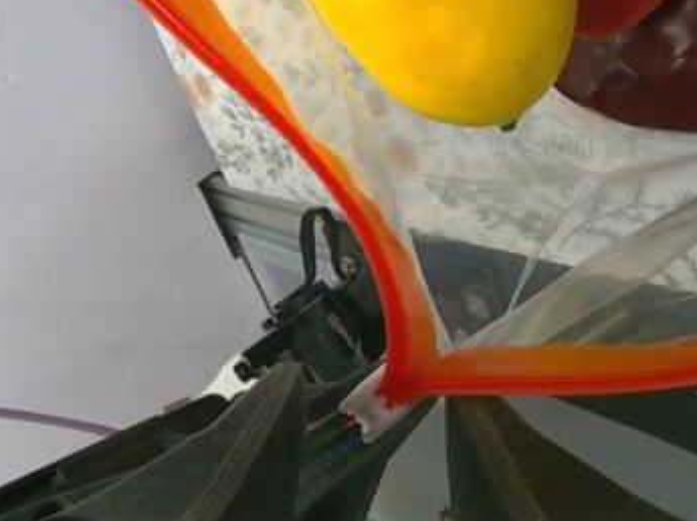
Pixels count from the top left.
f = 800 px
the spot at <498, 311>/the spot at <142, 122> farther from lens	spot at <142, 122>
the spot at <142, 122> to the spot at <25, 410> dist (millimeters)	298
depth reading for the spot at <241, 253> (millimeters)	865
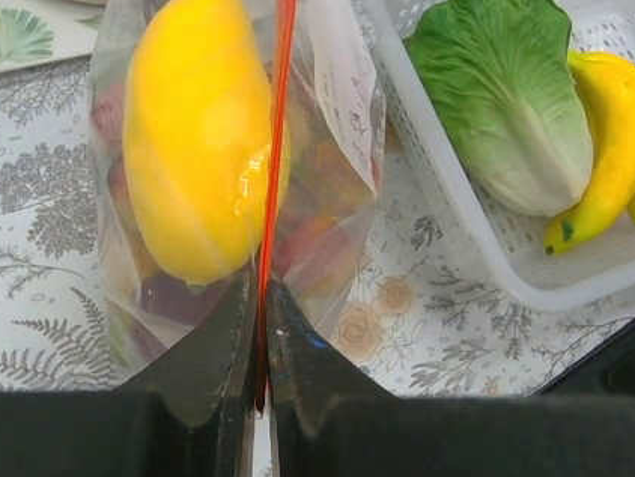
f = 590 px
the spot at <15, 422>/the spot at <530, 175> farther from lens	spot at <530, 175>
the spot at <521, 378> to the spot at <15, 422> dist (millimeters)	472
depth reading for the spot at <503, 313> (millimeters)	473
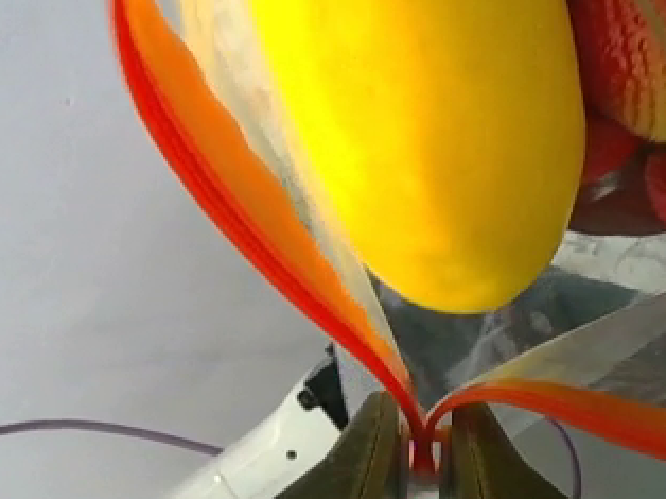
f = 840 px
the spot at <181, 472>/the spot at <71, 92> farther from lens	spot at <181, 472>
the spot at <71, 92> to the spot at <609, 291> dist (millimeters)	502
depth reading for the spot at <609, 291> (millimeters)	474
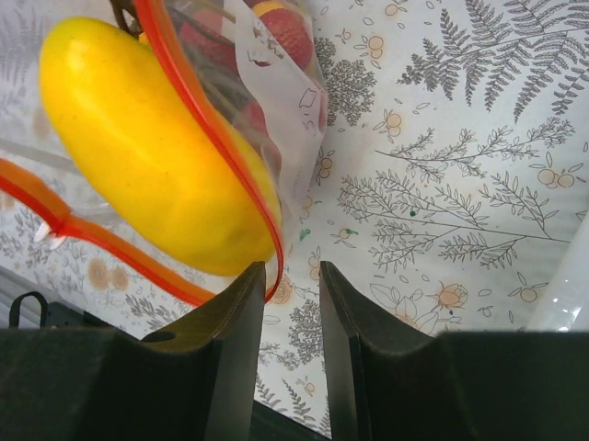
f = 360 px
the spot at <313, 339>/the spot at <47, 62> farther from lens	spot at <313, 339>
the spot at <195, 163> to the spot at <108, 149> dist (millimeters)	31
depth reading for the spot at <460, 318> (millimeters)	254
